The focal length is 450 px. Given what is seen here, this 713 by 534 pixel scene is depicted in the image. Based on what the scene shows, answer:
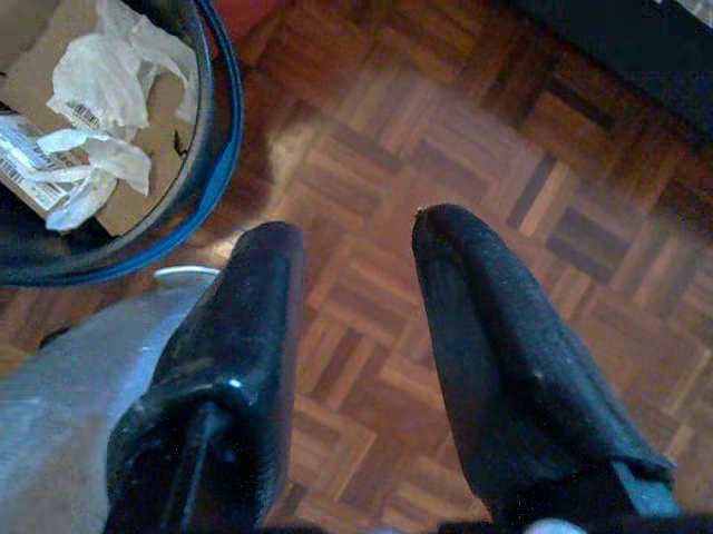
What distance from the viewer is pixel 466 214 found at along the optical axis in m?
0.09

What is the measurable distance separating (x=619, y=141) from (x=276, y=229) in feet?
2.60

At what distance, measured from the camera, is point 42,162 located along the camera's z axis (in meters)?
0.47

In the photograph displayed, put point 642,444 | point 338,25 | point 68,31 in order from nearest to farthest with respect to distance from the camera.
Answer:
point 642,444 → point 68,31 → point 338,25

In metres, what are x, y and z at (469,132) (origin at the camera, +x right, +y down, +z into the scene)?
(0.176, -0.199, 0.689)

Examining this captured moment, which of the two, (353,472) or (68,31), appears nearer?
(68,31)

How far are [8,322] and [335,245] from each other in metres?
0.48

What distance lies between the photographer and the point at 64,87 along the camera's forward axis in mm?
469

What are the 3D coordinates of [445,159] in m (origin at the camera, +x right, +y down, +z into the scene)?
(0.138, -0.157, 0.687)

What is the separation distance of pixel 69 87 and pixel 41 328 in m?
0.36

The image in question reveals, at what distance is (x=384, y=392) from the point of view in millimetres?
708

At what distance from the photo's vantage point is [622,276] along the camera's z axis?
0.74 metres

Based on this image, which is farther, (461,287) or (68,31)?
(68,31)

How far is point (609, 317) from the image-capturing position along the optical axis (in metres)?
0.74

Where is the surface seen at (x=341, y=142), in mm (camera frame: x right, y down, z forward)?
(-20, -178, 668)

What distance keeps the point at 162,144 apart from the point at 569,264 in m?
0.62

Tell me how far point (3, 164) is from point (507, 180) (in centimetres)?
64.6

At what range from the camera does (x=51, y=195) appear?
467mm

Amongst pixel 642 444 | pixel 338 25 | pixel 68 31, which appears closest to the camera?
pixel 642 444

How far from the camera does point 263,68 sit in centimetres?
64.9

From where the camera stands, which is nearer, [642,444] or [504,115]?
[642,444]

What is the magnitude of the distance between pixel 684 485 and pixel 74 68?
1.09m

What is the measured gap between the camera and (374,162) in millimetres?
677
